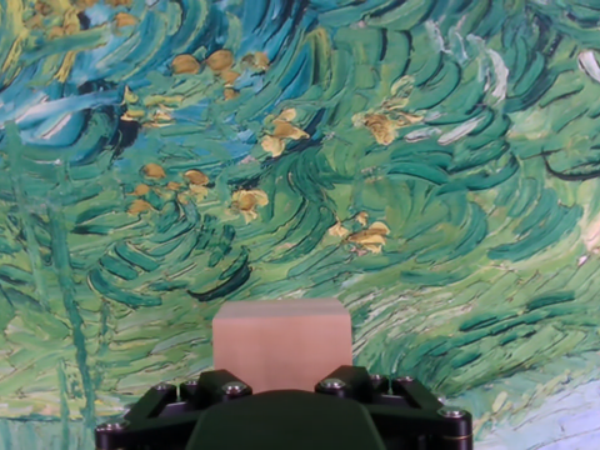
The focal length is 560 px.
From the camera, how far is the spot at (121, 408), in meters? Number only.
0.346
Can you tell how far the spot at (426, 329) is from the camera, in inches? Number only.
14.1
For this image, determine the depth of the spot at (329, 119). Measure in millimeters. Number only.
346
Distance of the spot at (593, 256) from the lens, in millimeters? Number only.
365
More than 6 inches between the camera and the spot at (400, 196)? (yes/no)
Yes
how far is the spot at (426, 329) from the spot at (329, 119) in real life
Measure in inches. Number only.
5.7
